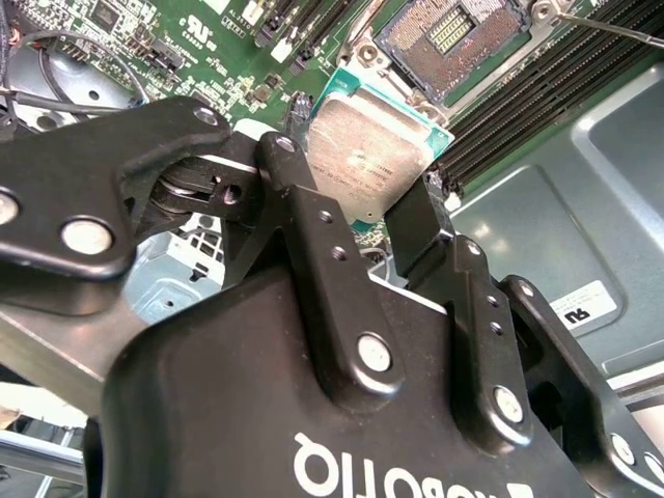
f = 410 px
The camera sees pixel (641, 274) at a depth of 16.7 cm.
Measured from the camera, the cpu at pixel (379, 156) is 14.6 cm away.
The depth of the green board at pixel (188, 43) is 21.0 cm.
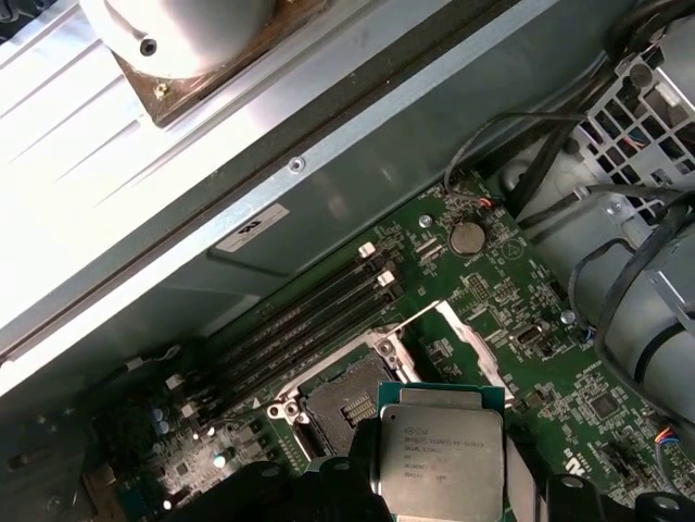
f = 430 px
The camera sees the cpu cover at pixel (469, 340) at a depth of 25.5 cm.
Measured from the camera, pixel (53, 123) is 34.3 cm away.
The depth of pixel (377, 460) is 14.7 cm.
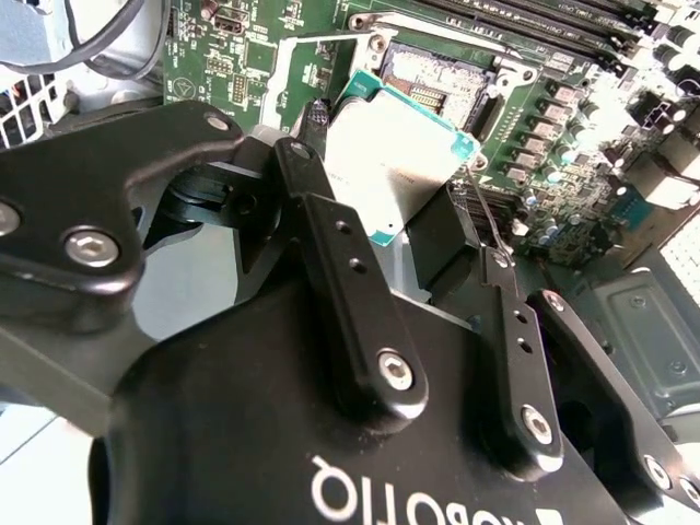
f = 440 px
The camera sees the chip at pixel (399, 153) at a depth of 15.7 cm.
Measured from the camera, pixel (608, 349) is 24.9 cm away.
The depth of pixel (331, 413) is 6.4 cm.
